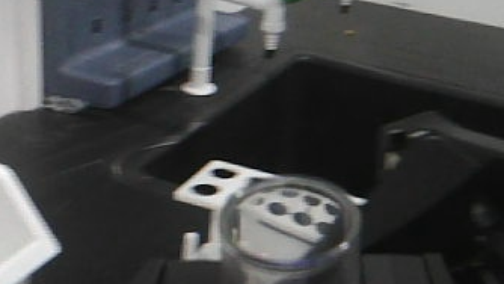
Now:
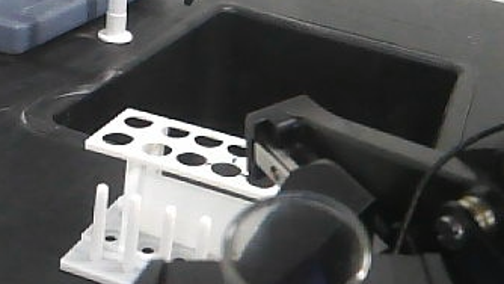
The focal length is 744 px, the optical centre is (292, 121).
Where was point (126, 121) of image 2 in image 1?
[212, 172]
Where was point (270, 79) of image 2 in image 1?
[348, 126]
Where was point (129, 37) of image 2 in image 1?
[212, 89]
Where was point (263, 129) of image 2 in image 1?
moved
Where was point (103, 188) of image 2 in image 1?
[188, 236]
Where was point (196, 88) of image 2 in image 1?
[276, 136]
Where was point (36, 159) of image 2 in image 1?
[129, 209]
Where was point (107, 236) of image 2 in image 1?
hidden
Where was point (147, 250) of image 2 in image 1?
out of view
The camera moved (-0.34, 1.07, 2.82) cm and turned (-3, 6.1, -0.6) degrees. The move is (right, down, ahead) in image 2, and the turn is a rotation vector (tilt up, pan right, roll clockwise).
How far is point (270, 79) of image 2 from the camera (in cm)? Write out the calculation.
Same point in image 1: (348, 126)
Lens distortion: small
Without the rotation = (348, 126) rotated by (3, -6.1, 0.6) degrees = (269, 87)
Disparity in y = 87 - 79 = 8 px, too small to triangulate
Estimated depth ≈ 116.8 cm
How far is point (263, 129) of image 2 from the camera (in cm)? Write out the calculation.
Same point in image 1: it moved, so can't triangulate
Estimated depth ≈ 22.4 cm
